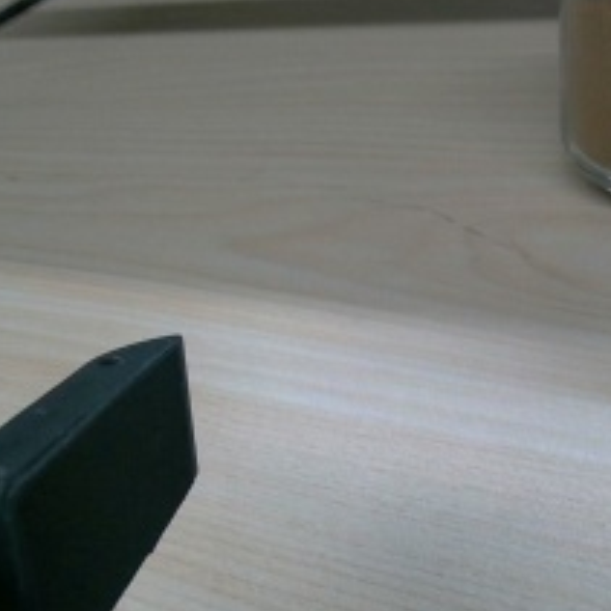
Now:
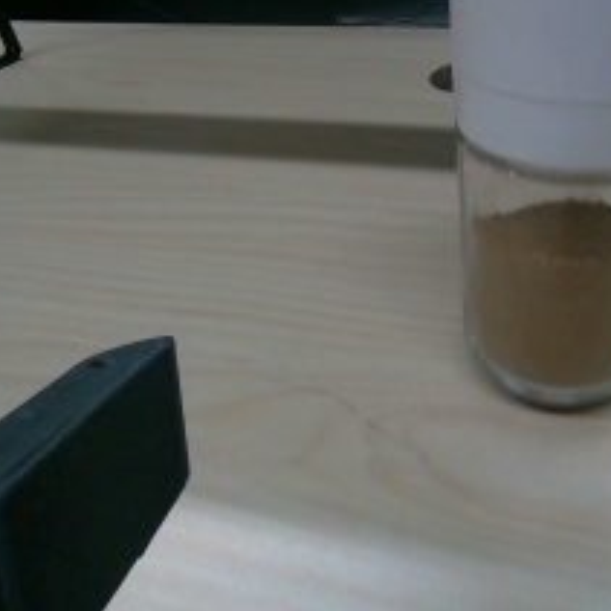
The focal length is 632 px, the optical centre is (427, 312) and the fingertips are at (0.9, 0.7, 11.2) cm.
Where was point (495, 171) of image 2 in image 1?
out of view
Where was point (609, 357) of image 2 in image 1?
out of view
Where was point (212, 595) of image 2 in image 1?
[323, 369]
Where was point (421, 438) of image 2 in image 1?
[522, 239]
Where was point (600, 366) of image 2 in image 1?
out of view
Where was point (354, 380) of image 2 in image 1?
[451, 197]
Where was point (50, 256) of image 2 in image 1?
[145, 122]
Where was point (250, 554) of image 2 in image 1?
[359, 337]
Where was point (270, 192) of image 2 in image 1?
[354, 53]
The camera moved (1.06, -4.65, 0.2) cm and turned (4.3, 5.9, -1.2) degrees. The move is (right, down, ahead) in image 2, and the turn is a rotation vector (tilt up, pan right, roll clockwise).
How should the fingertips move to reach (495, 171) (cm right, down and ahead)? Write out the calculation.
Match in image 1: out of view, so can't triangulate
Depth by eye ≈ 16.4 cm
Right of the camera = (x - centre x) * depth / focal length = (495 - 427) * 16.4 / 632 = 1.8 cm
Down from the camera = (y - centre y) * depth / focal length = (171 - 312) * 16.4 / 632 = -3.7 cm
Offset = (right, down, depth) - fingertips = (1.8, -3.7, 16.4) - (0.9, 0.7, 11.2) = (0.9, -4.4, 5.2) cm
Between the fingers? no
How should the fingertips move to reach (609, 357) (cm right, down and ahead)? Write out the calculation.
Match in image 1: out of view, so can't triangulate
Depth by eye ≈ 18.6 cm
Right of the camera = (x - centre x) * depth / focal length = (609 - 427) * 18.6 / 632 = 5.4 cm
Down from the camera = (y - centre y) * depth / focal length = (357 - 312) * 18.6 / 632 = 1.3 cm
Offset = (right, down, depth) - fingertips = (5.4, 1.3, 18.6) - (0.9, 0.7, 11.2) = (4.5, 0.6, 7.4) cm
Between the fingers? no
